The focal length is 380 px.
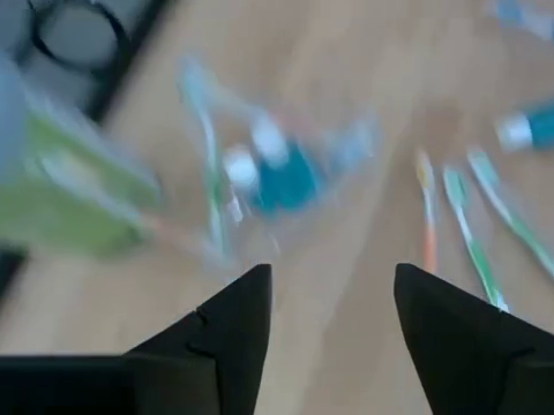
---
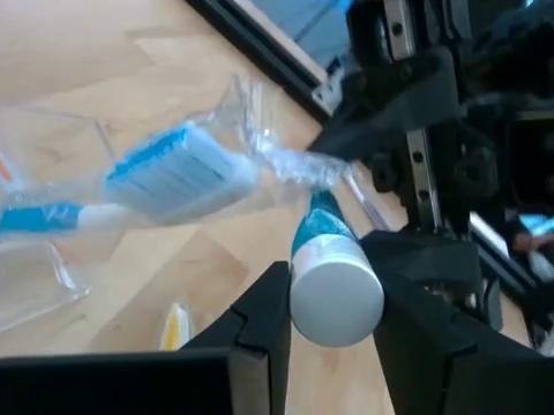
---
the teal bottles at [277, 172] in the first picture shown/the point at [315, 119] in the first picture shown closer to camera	The teal bottles at [277, 172] in the first picture shown.
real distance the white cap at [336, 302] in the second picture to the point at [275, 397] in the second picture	27 mm.
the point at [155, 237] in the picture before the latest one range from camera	370 mm.
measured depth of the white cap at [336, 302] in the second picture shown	84 mm.
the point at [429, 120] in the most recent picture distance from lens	150 mm.
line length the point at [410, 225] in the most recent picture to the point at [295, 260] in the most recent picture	123 mm.
